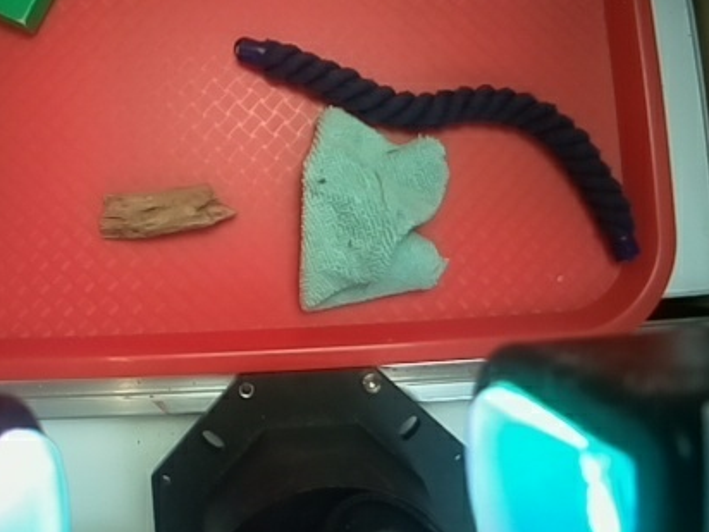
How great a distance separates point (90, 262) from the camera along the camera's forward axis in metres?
0.26

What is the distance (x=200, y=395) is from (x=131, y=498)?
62 mm

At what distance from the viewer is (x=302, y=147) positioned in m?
0.28

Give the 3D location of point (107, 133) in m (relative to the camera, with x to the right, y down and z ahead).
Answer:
(-0.119, -0.064, 0.260)

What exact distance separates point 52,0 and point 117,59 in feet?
0.15

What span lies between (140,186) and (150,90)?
0.05 metres

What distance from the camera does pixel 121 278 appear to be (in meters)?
0.26

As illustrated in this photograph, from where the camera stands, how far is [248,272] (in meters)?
0.27

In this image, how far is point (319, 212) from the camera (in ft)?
0.87

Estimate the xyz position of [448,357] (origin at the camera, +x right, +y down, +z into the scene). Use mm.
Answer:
(44, 43, 279)

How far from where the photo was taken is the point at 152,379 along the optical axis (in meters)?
0.27

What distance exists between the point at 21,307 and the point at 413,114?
0.21m

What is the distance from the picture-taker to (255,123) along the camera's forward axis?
0.893 feet

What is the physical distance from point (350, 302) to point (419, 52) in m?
0.13

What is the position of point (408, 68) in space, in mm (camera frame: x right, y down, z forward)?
(28, -99, 285)

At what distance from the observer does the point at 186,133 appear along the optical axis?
0.27 meters

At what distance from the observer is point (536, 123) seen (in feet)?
0.95

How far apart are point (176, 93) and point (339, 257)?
0.372 ft
